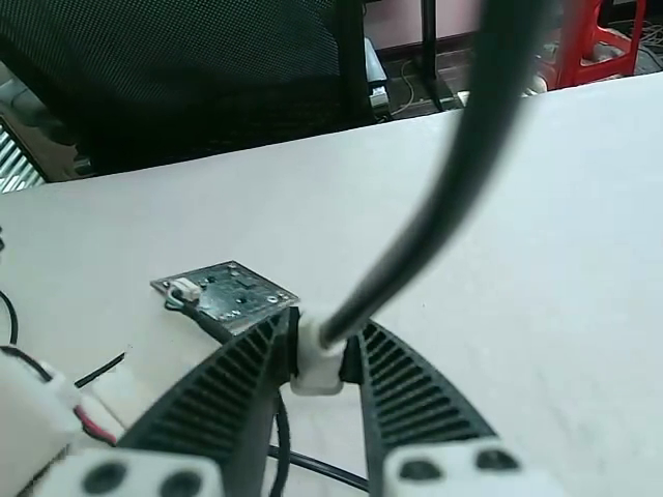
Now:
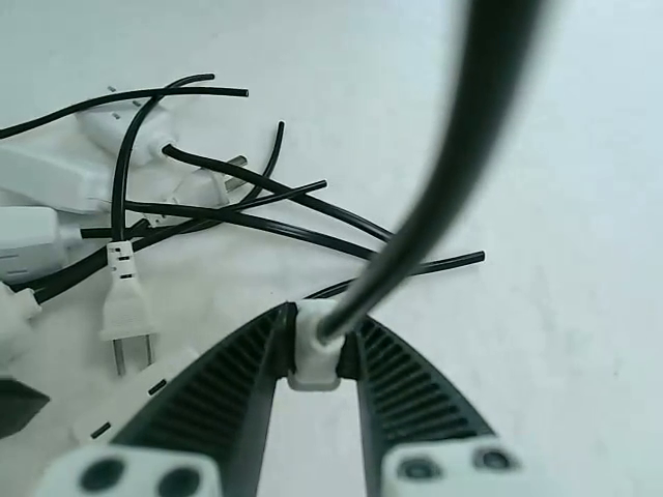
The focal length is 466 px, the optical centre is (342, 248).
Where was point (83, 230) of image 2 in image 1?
hidden
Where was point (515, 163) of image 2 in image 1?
[489, 283]
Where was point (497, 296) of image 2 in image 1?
[506, 408]
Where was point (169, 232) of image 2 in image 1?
hidden
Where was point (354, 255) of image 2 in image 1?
hidden
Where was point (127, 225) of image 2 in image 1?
hidden
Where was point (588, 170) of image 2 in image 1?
[555, 271]
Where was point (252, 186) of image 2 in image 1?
hidden
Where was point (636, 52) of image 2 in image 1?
[568, 158]
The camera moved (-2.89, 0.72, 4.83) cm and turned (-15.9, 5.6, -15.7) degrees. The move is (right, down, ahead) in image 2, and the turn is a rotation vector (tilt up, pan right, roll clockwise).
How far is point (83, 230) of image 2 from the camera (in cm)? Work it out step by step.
Same point in image 1: hidden, so can't triangulate
Estimated depth ≈ 20.8 cm
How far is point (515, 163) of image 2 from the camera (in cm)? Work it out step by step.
Same point in image 1: (489, 283)
Lens distortion: small
Without the rotation = (489, 283) rotated by (15.9, -5.6, 15.7) degrees = (444, 187)
Shift in x = 444 - 515 = -71 px
Pixels from centre = 444 - 342 = 102 px
Depth = (focal length · move right - pixels from centre · move ahead) / shift = (466 · (-2.89) - 102 · 4.83) / (-71) = (-1346.74 - 492.66) / (-71) = -1839.4 / (-71) = 25.9 cm
